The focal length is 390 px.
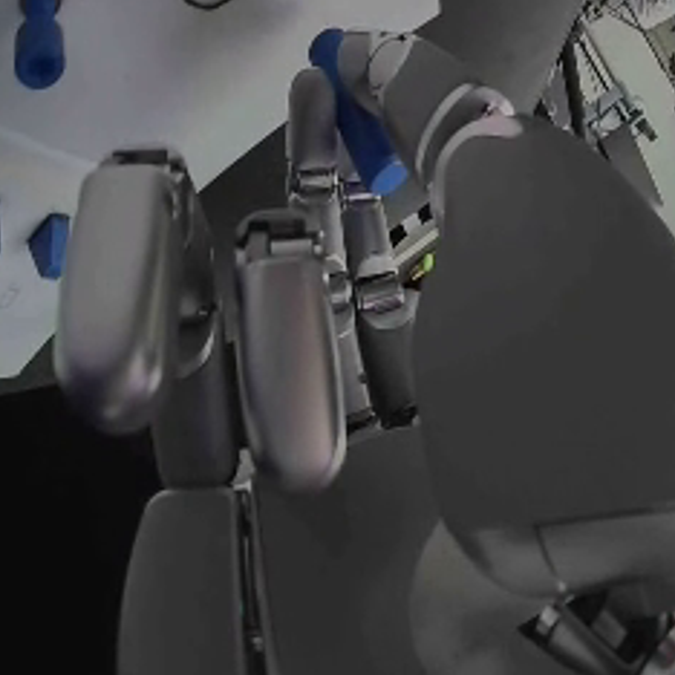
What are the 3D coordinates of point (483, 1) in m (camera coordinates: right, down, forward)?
(0.083, -0.162, 0.183)

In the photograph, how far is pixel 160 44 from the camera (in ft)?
0.360

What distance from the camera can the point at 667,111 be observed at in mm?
1928

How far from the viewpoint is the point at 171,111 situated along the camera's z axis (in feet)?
0.468

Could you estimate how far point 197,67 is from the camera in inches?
5.05

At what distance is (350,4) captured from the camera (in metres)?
0.136

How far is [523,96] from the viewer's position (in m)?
0.375

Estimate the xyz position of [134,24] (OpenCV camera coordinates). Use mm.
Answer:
(-68, -69, 97)

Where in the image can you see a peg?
(41, 30)

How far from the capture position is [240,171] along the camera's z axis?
0.223 m

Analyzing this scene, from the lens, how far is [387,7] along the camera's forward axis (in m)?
0.149
